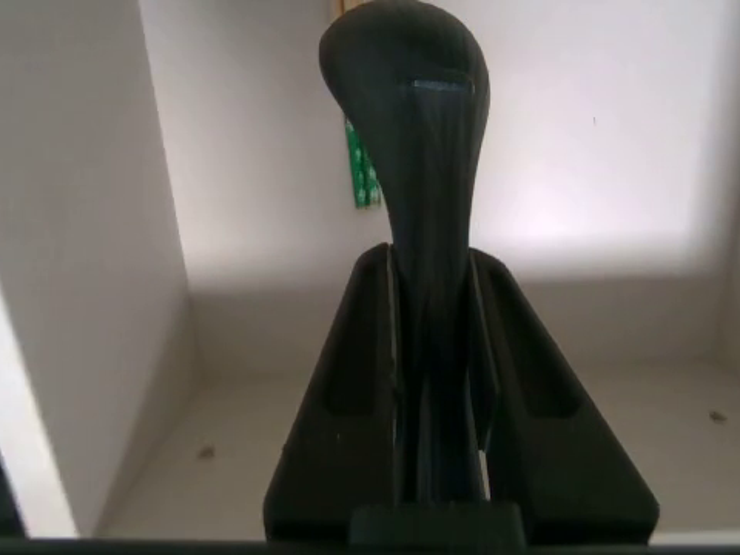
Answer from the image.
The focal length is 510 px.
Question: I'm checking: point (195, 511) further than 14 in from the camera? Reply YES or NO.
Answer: NO

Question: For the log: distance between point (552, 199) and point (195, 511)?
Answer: ~9.7 in

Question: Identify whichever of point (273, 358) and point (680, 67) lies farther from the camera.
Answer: Point (273, 358)

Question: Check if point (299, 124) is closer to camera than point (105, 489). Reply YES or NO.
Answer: NO

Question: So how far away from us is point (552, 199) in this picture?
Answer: ~11.6 in

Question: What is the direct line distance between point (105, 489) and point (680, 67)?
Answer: ~13.8 in

